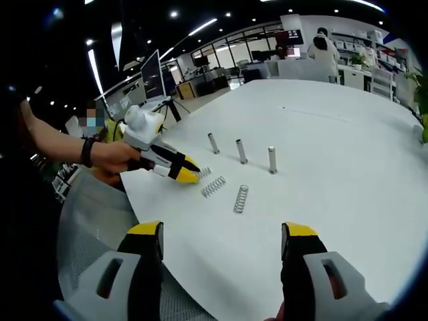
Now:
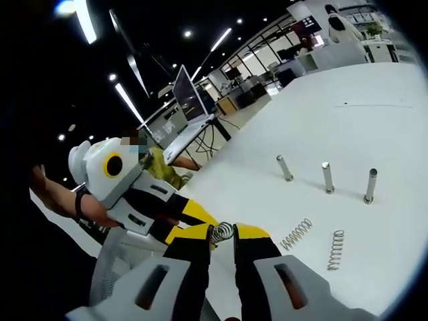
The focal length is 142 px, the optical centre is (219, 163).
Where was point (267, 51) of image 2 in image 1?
[242, 48]
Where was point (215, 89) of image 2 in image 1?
[180, 72]
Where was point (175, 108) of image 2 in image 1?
[136, 83]
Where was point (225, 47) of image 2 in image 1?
[204, 35]
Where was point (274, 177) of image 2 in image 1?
[205, 150]
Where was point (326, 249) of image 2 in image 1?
[233, 198]
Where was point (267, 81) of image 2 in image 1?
[232, 76]
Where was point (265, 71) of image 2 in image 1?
[234, 66]
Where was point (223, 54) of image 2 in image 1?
[199, 41]
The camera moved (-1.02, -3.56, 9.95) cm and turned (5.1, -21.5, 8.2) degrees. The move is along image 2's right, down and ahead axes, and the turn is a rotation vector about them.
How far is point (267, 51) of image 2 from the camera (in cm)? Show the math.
Same point in image 1: (242, 48)
Lens distortion: too large to triangulate
Depth ≈ 416.8 cm
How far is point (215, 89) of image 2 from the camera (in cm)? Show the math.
Same point in image 1: (180, 72)
Lens distortion: too large to triangulate
Depth ≈ 531.0 cm
